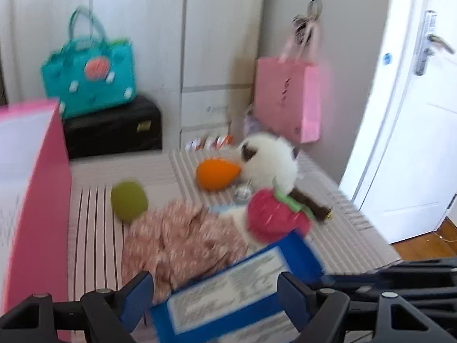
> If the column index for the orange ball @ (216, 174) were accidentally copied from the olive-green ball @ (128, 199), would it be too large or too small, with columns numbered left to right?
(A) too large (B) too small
B
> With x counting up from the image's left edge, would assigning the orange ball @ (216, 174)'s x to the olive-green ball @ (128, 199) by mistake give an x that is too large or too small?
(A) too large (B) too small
A
